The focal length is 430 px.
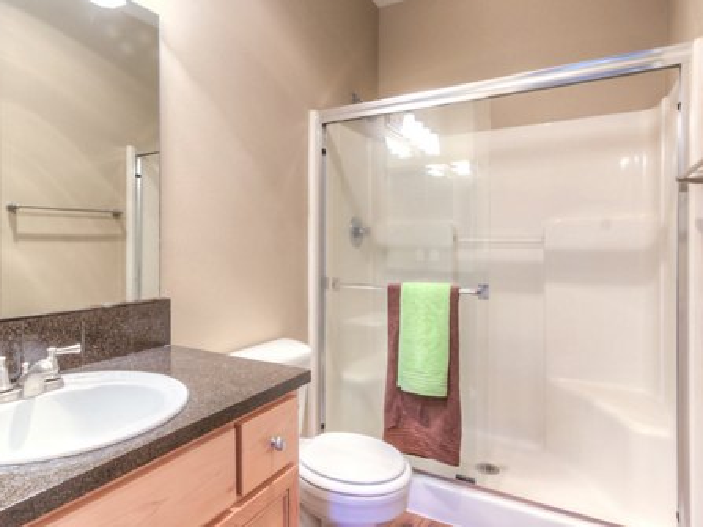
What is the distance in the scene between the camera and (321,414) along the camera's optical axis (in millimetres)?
2085

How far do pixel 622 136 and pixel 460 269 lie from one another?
1064 mm

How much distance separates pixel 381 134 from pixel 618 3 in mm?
1255

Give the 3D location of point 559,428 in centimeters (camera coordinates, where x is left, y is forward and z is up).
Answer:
(-98, 214, -79)

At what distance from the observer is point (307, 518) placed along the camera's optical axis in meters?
1.55

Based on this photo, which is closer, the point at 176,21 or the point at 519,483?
the point at 176,21

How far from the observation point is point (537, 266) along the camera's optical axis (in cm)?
227

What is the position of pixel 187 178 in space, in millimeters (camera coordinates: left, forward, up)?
(542, 1394, 280)

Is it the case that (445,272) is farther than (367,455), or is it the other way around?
(445,272)

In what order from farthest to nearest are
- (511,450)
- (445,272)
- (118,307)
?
1. (511,450)
2. (445,272)
3. (118,307)

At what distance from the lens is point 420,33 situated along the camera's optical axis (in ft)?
8.25

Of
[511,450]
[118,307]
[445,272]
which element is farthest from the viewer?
[511,450]

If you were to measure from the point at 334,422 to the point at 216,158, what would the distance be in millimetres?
1377

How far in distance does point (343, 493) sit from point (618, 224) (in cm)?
173

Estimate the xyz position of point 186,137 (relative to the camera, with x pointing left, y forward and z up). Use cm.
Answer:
(55, 140, 42)

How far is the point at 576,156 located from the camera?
7.19 ft

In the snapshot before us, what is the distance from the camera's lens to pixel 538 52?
7.44ft

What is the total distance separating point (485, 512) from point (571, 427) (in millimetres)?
652

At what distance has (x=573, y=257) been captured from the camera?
2.20 meters

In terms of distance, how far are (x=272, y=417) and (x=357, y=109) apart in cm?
146

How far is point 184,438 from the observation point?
72 centimetres

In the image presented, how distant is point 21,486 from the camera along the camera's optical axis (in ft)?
1.72

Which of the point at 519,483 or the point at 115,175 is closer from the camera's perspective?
the point at 115,175
